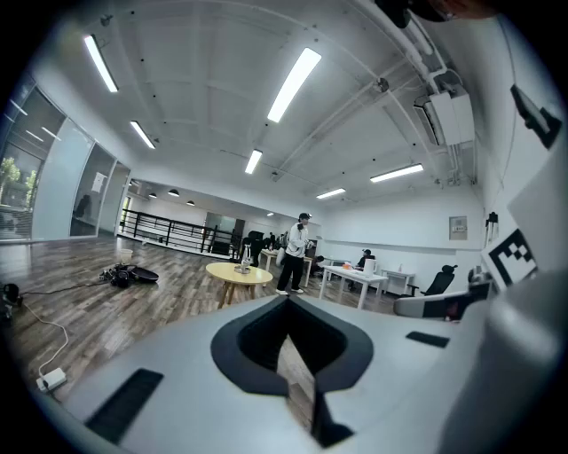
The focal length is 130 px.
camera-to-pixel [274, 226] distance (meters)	6.7
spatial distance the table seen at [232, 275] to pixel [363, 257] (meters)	3.9
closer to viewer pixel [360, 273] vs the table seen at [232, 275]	table seen at [232, 275]
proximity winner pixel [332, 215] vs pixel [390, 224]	pixel [390, 224]
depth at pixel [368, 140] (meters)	2.4
